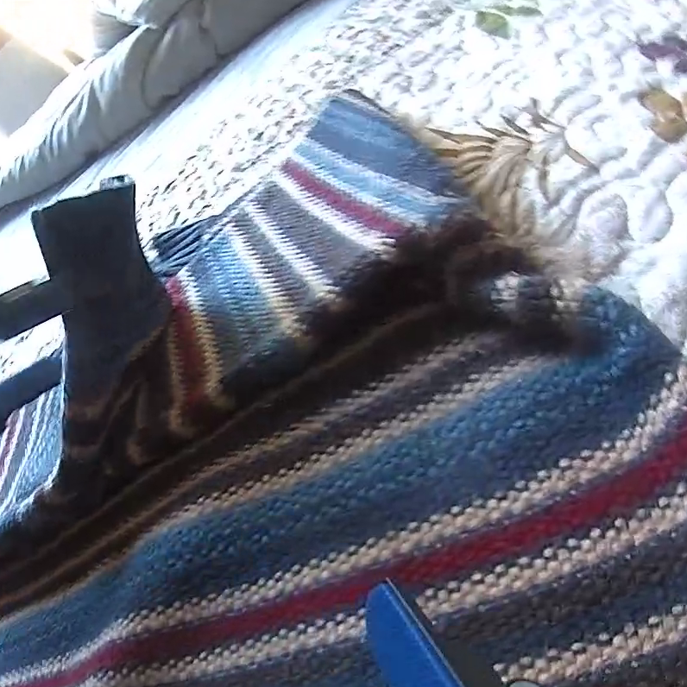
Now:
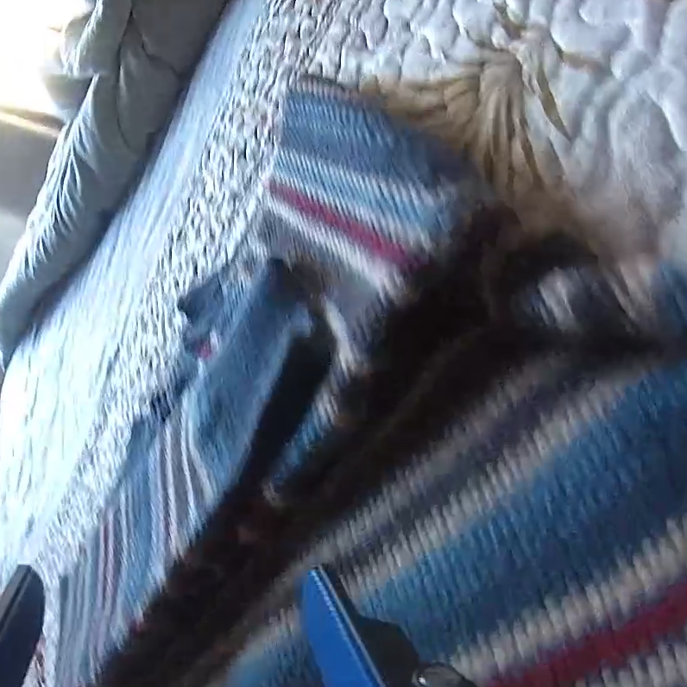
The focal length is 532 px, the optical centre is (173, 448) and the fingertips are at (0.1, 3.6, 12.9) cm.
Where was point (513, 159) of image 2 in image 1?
[499, 205]
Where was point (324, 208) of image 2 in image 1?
[331, 190]
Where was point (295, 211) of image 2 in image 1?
[300, 188]
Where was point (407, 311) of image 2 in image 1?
[392, 269]
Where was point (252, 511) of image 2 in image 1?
[194, 409]
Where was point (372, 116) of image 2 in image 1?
[402, 135]
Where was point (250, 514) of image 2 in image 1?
[192, 411]
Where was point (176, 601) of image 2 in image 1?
[93, 480]
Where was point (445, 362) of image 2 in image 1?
[401, 321]
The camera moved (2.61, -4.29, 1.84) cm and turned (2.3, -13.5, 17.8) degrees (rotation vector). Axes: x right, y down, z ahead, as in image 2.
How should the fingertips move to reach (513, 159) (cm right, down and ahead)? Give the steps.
Match in image 1: (499, 205)
Lens distortion: too large to triangulate
Estimated depth ≈ 12.5 cm
Right of the camera ≈ 10.8 cm
Down from the camera ≈ -9.2 cm
From the fingertips = (right, down, depth) − fingertips = (10.8, -9.2, 12.5) − (0.1, 3.6, 12.9) = (10.7, -12.8, -0.4) cm
Between the fingers? no
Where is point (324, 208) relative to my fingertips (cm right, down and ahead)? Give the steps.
Match in image 1: (331, 190)
Lens distortion: too large to triangulate
Estimated depth ≈ 19.3 cm
Right of the camera ≈ 6.1 cm
Down from the camera ≈ -9.7 cm
From the fingertips = (right, down, depth) − fingertips = (6.1, -9.7, 19.3) − (0.1, 3.6, 12.9) = (6.0, -13.3, 6.4) cm
Between the fingers? no
